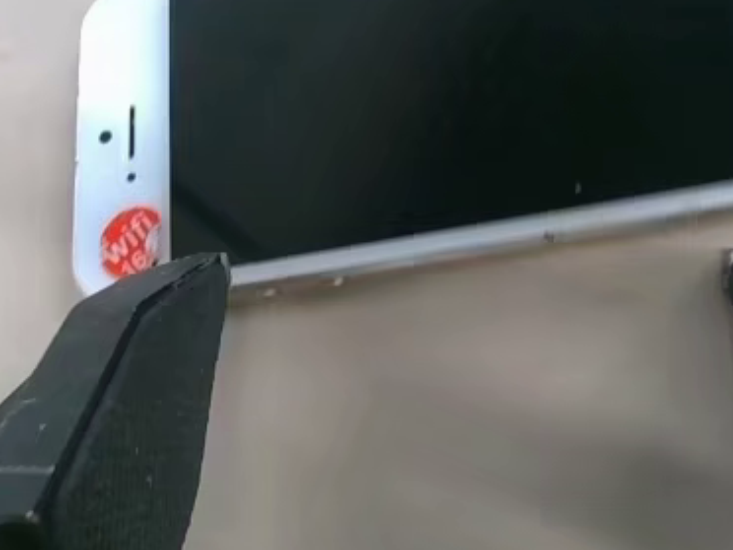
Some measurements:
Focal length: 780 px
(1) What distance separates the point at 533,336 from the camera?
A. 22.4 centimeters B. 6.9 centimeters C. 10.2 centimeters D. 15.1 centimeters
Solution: C
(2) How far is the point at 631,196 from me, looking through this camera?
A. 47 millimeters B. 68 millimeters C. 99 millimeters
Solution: C
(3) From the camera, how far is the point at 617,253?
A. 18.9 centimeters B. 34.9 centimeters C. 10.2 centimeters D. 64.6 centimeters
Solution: C
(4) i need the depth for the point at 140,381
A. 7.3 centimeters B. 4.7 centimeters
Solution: A
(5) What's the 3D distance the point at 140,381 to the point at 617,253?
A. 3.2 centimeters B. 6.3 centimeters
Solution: B
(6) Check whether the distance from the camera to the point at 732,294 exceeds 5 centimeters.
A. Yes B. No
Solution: A
